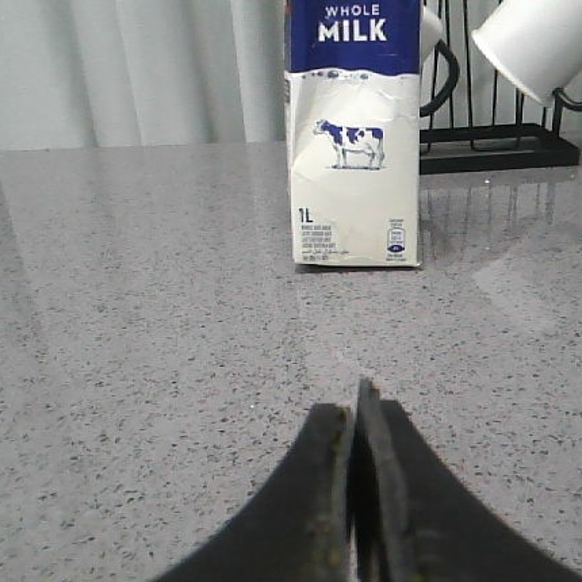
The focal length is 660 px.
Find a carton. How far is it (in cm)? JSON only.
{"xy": [352, 53], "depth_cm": 34.6}
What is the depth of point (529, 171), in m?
0.585
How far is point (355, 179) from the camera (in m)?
0.369
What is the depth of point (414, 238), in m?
0.384
